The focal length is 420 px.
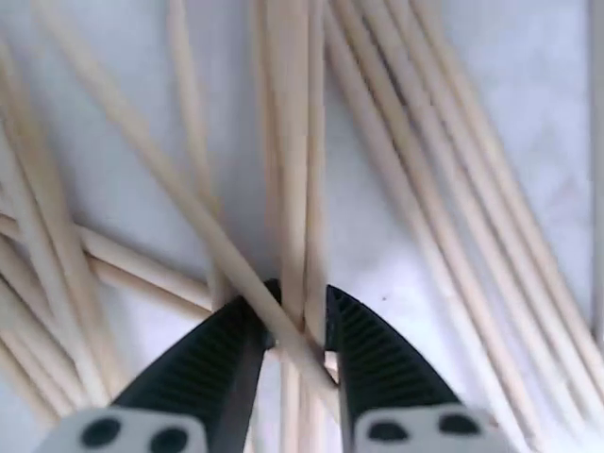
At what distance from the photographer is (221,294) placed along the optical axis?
12.2cm

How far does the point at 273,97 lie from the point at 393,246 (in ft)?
0.181

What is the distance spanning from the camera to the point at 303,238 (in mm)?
115

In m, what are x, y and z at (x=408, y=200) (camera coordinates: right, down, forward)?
(0.027, -0.008, 0.122)

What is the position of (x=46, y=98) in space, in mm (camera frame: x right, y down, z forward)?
(-66, -32, 106)

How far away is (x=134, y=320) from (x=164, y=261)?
19 mm

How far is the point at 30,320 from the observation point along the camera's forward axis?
0.118 meters

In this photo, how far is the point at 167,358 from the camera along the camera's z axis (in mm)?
95

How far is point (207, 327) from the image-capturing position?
10.7cm

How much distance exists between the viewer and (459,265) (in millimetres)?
127

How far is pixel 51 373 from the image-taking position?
0.121m

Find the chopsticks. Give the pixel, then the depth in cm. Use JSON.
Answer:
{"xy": [293, 170], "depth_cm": 11.0}

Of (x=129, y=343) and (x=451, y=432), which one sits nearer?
(x=451, y=432)

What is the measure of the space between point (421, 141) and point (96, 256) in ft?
0.310

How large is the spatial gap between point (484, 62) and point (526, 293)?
6.9 centimetres

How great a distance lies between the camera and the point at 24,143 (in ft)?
0.347

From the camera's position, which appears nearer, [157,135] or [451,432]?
[451,432]
